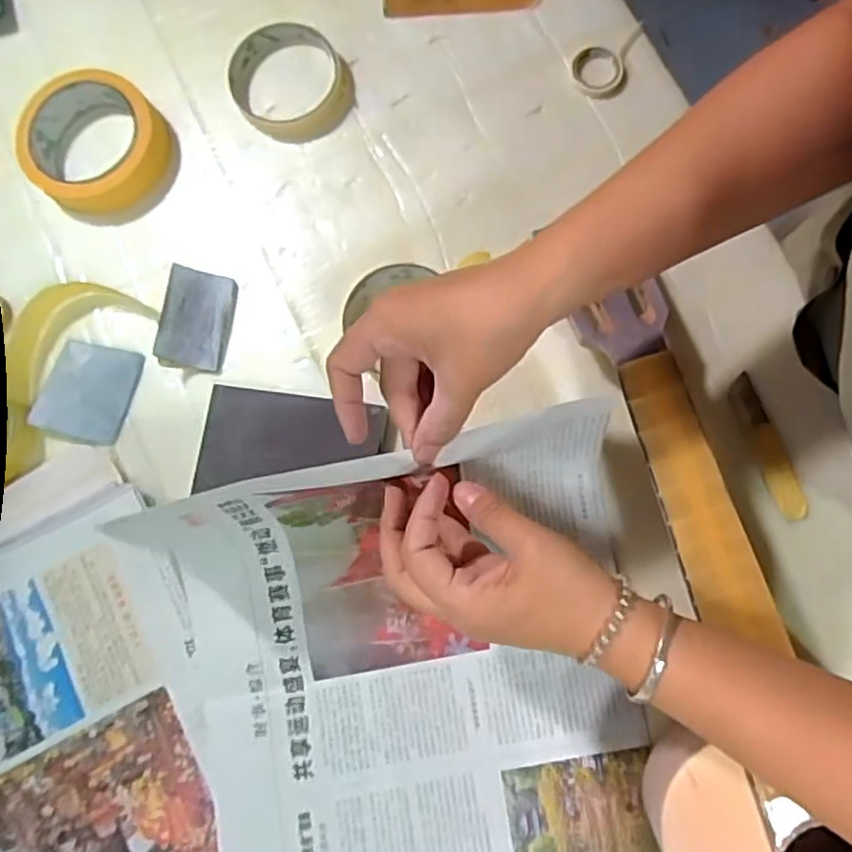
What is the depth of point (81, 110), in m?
0.475
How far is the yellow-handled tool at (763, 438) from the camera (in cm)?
45.5
